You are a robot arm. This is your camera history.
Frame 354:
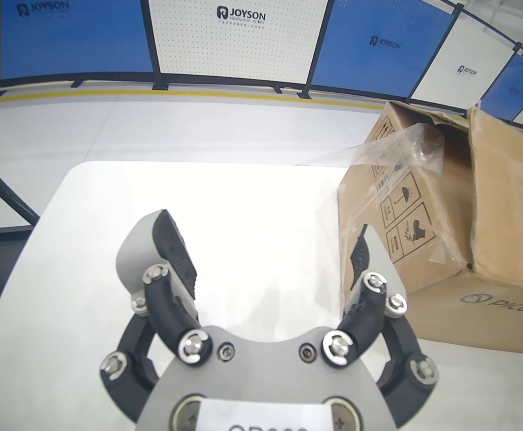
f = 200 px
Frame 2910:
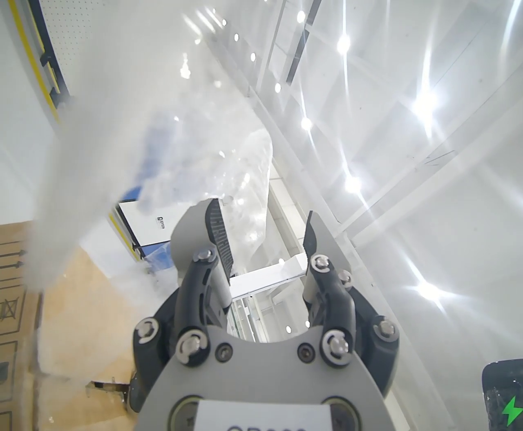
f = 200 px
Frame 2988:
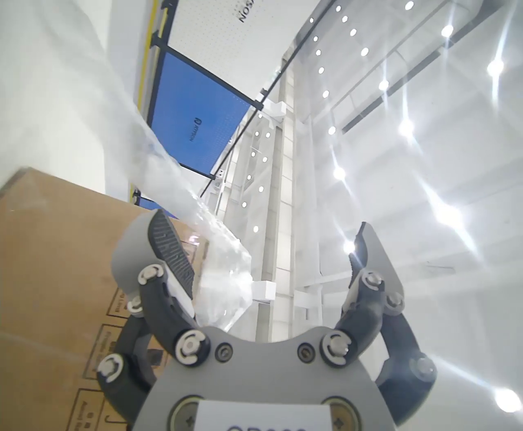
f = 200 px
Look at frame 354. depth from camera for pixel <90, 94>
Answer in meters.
~1.51 m

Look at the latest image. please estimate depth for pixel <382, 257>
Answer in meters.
~0.10 m

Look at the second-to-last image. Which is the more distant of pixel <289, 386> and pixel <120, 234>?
Pixel <120, 234>

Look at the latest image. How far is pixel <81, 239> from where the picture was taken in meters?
~0.14 m

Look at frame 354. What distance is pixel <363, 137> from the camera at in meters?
~1.84 m

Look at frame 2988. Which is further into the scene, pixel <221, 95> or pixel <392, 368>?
Pixel <221, 95>

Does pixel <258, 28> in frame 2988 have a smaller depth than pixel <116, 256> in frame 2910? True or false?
True

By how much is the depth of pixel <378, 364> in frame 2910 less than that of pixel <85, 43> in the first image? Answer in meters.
1.25 m

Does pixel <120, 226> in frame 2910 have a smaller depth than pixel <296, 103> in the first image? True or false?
False

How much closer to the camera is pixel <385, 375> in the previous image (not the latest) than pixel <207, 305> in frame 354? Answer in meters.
0.16 m

